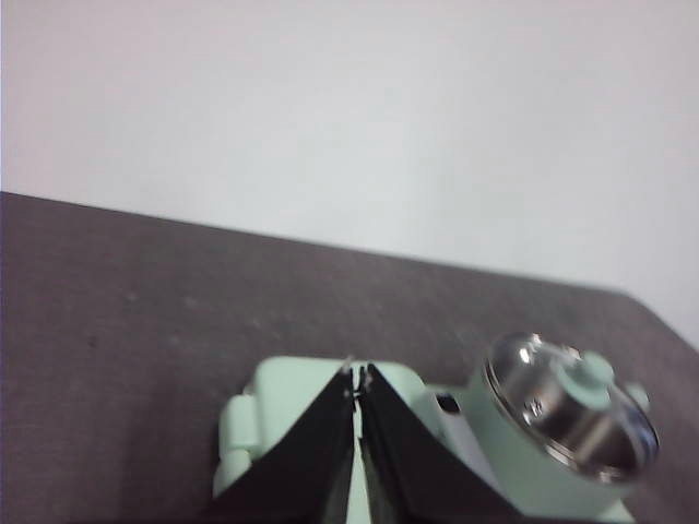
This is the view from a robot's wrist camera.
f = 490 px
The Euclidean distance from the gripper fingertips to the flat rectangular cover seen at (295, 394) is 11.9 inches.
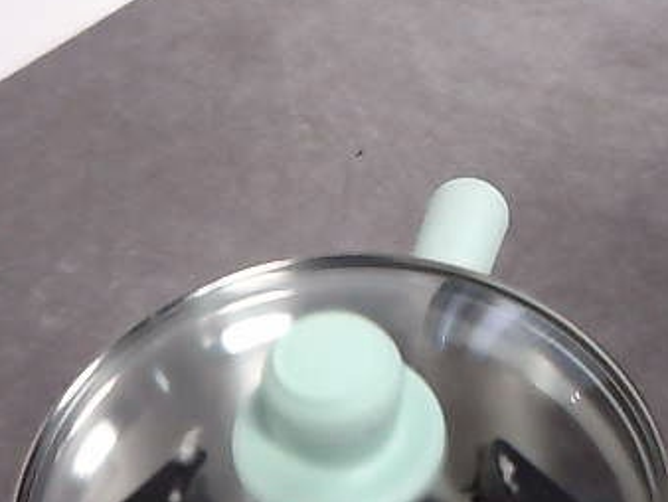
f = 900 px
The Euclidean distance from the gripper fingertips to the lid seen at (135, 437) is 5.6 inches.
